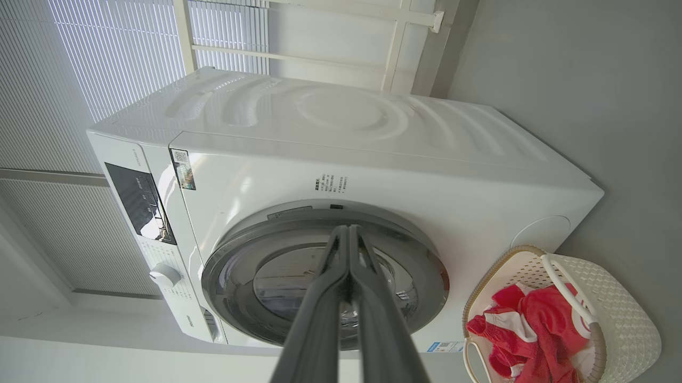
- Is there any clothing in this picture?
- Yes, there is some red and white clothing.
- What's the distance to the surface at (547, 146) from the camera position?
- 51.8 centimeters.
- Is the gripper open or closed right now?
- The gripper looks closed, with its fingertips together.
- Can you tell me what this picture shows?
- A gripper is in front of a white front-loading washing machine, seen sideways, with a basket of red and white laundry next to it on a grey floor.
